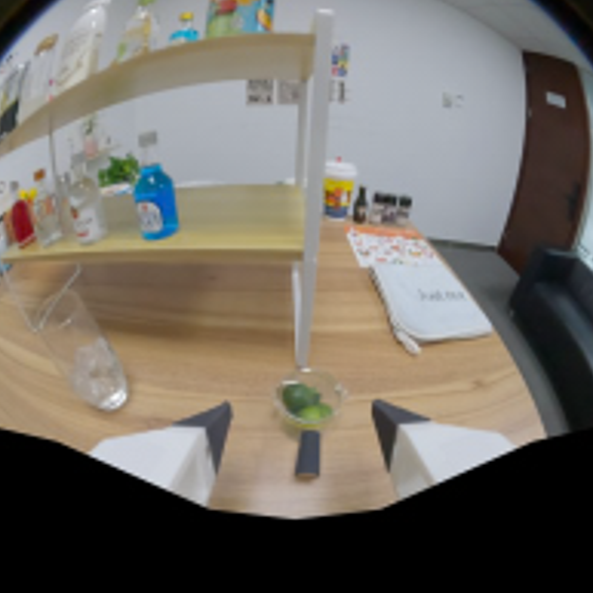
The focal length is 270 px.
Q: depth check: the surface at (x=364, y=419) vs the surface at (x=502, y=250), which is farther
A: surface at (x=502, y=250)
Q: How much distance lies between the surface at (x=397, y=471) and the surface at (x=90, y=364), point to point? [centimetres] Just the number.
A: 25.2
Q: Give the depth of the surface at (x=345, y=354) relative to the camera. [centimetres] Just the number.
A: 33.5
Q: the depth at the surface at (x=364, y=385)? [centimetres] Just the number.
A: 29.8
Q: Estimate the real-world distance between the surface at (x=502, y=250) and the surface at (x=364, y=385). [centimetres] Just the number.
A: 286.6
